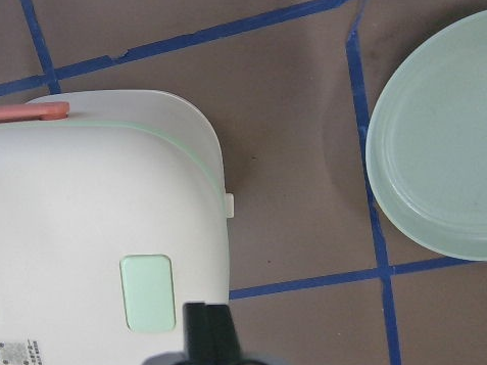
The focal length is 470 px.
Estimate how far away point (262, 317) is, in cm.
45.2
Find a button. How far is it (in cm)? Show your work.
Location: (146, 278)
Edges: (123, 295), (172, 291)
Size in the image = sqrt((172 - 123)^2 + (295 - 291)^2) = 49 px
True size ≈ 2.5 cm
Distance = focal length * true size / size in the image = 470 * 2.5 / 49 = 24.0 cm
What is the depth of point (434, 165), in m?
0.379
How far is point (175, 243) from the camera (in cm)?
23.2
